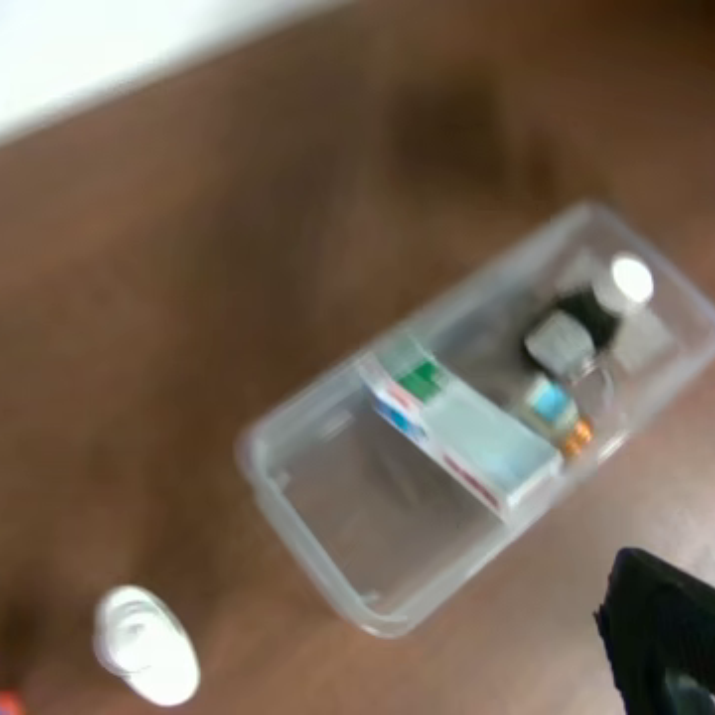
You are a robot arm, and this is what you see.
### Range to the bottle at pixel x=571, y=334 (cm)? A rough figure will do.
roughly 46 centimeters

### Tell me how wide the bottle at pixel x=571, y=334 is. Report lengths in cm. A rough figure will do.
roughly 4 centimeters

